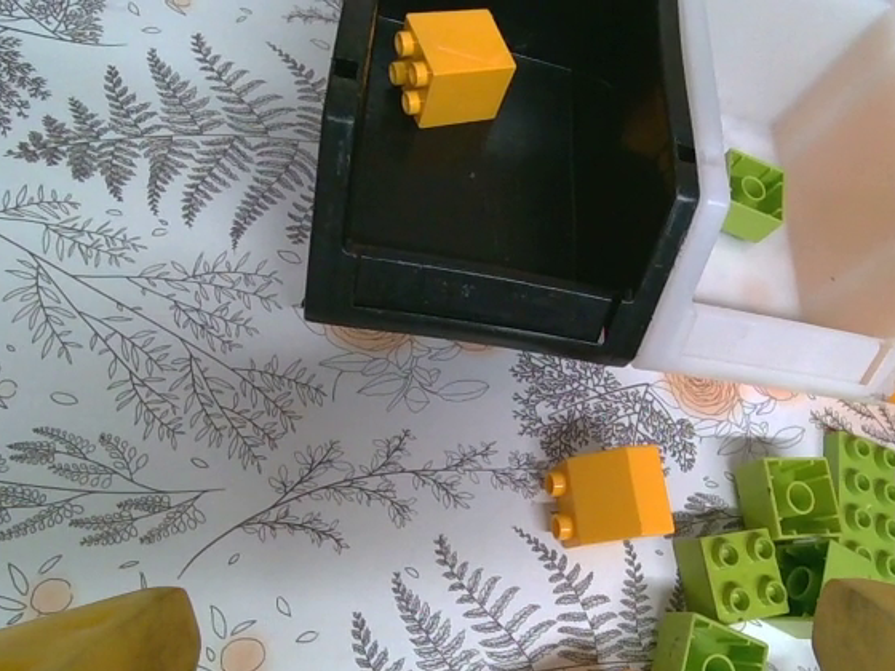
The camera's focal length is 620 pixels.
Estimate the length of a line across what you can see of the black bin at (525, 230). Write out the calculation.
Real span ≈ 12.0 cm
Opposite edges: (319, 149), (698, 187)
Span in pixels = √((698 − 319)² + (187 − 149)²) = 381 px
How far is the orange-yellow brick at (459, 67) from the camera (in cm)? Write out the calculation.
Real span ≈ 5.3 cm
Opposite edges: (390, 72), (513, 64)
Span in pixels = √((513 − 390)² + (72 − 64)²) = 123 px
Depth = focal length × real span / span in pixels = 620 × 5.3 / 123 = 26.7 cm
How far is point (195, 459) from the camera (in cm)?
20.6
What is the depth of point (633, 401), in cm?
26.3
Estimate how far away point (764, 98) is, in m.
0.326
